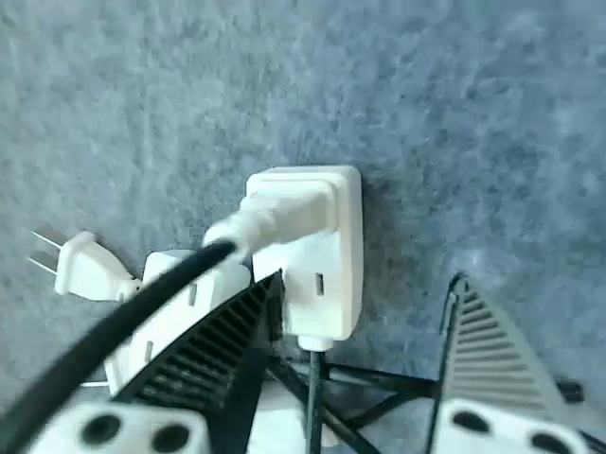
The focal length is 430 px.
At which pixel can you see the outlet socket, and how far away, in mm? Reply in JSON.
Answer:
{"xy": [318, 256], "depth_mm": 117}

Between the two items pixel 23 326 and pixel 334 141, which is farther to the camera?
pixel 23 326

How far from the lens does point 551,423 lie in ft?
0.244

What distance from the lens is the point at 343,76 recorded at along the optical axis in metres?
0.121

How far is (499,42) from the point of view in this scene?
109mm

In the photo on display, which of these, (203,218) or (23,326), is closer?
(203,218)

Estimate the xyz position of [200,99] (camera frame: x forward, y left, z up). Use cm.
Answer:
(13.3, 3.2, 4.0)

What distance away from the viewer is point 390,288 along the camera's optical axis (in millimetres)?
136

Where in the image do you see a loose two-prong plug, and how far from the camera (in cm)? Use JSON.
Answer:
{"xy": [80, 267], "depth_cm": 15.2}

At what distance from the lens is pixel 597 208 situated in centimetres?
11.4

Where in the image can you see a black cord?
(143, 303)

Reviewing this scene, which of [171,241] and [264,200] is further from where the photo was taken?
[171,241]

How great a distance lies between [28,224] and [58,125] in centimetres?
4.4

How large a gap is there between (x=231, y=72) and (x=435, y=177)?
0.067 m

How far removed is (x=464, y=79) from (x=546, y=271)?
0.193 ft

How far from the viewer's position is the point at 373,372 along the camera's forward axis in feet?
0.455

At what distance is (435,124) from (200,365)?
8.6cm

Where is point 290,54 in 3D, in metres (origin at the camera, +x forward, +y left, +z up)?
(0.122, 0.003, 0.050)

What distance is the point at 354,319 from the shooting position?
0.125 m

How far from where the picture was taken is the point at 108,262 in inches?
6.12
